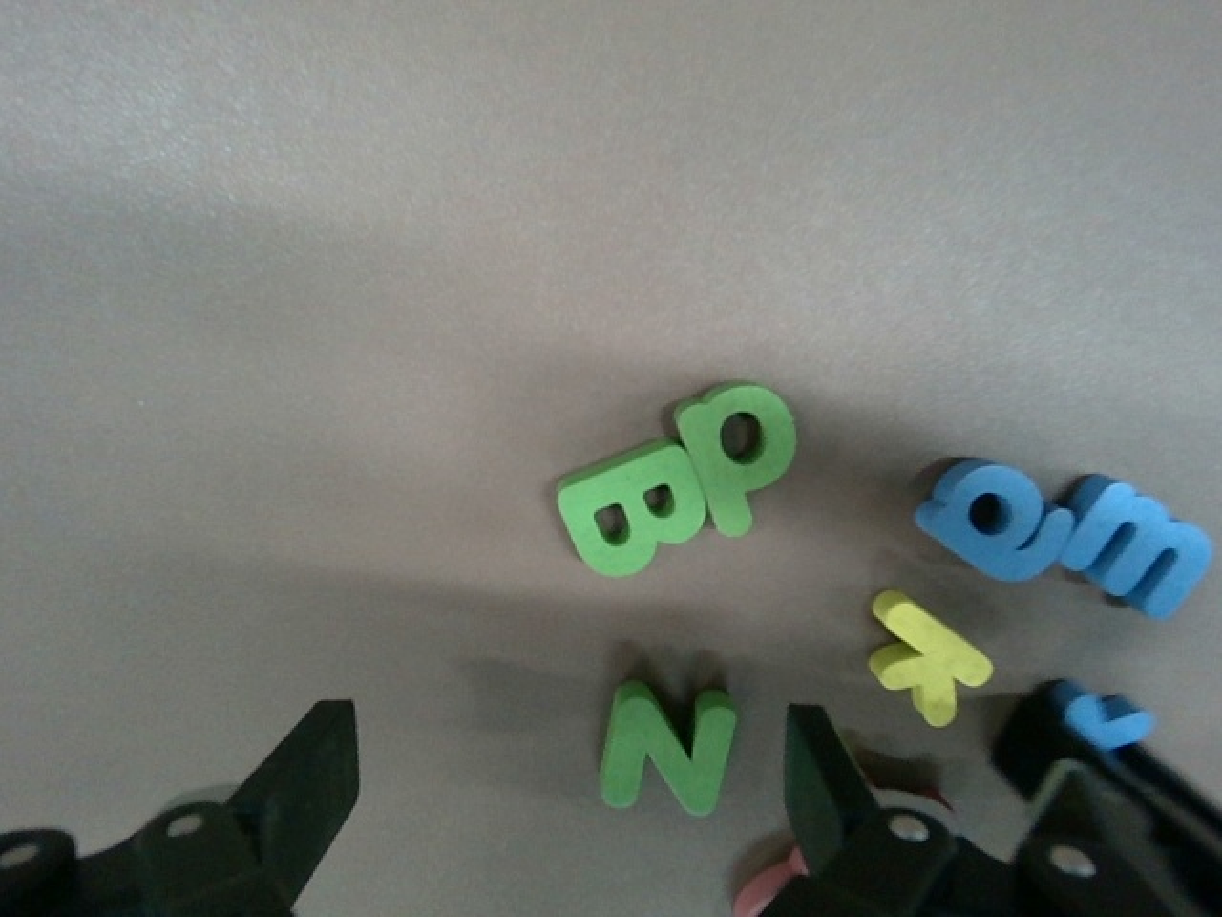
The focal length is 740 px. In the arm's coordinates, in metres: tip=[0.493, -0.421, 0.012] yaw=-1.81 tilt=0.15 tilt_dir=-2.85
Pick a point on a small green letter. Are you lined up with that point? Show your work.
Small green letter: at (728, 476)
Where the gripper would land: (569, 698)
Gap right in the picture ≈ 0.037 m
Gap up in the picture ≈ 0.058 m
Picture right, in the arm's axes = (cos(yaw), sin(yaw)) = (cos(-1.81), sin(-1.81)) = (-0.237, -0.972)
Picture up, in the arm's axes = (-sin(yaw), cos(yaw)) = (0.972, -0.237)
Move = gap right · picture right + gap up · picture up = 0.037 · (-0.237, -0.972) + 0.058 · (0.972, -0.237) = (0.048, -0.050) m
Goal = tip + move = (0.493, -0.421) + (0.048, -0.050) = (0.541, -0.471) m
Length of the move = √(0.048² + (-0.050)²) = 0.069 m
Lined up (within 0.02 m)? 0.069 ≥ 0.02, so no
